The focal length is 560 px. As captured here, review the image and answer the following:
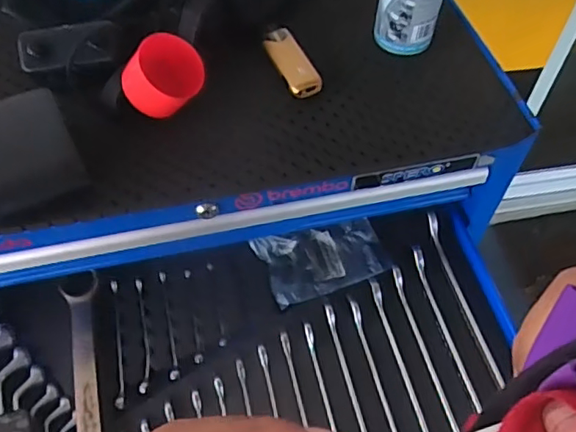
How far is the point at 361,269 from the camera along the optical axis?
24.62 inches

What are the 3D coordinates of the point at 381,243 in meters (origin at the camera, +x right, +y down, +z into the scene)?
(0.107, 0.032, 0.641)

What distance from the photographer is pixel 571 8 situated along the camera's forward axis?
1052 mm

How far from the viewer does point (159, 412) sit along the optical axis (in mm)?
540

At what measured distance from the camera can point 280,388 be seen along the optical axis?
561mm

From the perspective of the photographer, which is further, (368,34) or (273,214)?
(368,34)

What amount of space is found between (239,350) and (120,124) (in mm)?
258

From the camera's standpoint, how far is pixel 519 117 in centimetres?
56.8

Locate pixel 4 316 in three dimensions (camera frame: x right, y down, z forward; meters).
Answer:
(-0.311, 0.110, 0.612)

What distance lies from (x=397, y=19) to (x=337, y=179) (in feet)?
0.623

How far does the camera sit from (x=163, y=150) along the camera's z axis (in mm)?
533

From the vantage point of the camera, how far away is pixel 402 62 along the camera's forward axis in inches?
24.12

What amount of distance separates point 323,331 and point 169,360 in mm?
164

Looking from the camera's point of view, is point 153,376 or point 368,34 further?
point 368,34

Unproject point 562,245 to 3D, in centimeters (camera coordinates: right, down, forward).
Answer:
(81.0, 8.6, 164.8)

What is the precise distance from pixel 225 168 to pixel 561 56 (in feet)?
3.016

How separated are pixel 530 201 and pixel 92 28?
4.525 feet

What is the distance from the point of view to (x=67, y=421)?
1.770ft

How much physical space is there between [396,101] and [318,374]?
0.962 feet

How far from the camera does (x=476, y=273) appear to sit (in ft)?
2.064
